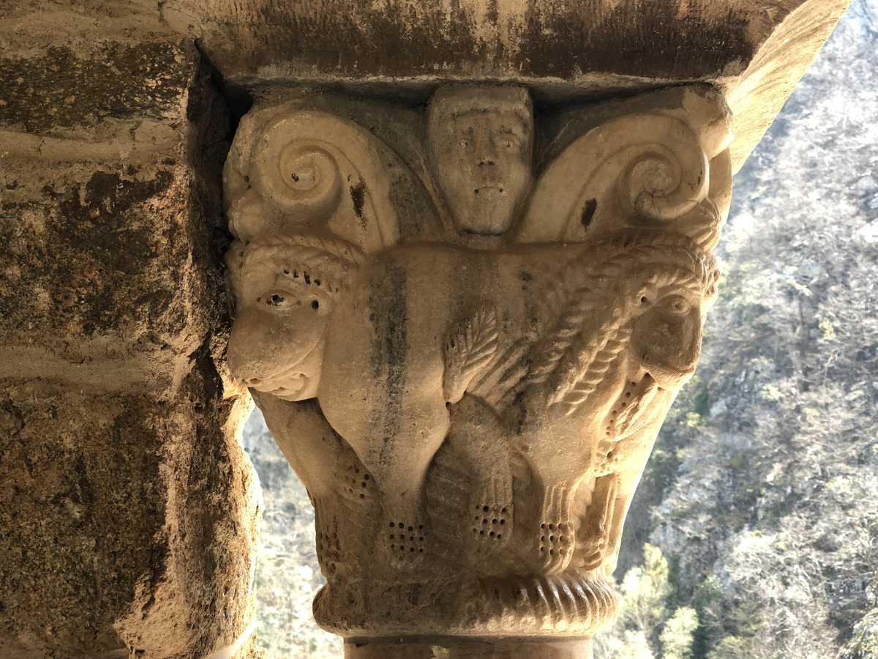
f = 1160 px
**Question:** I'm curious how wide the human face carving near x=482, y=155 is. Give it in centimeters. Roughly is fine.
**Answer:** 7 centimeters

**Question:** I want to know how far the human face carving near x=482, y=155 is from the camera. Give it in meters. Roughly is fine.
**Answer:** 0.81 meters

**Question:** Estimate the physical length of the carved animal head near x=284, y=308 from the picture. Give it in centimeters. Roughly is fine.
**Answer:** 11 centimeters

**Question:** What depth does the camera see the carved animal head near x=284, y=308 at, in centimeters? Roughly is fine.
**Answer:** 80 centimeters

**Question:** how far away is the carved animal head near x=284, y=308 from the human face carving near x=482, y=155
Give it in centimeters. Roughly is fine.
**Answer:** 17 centimeters

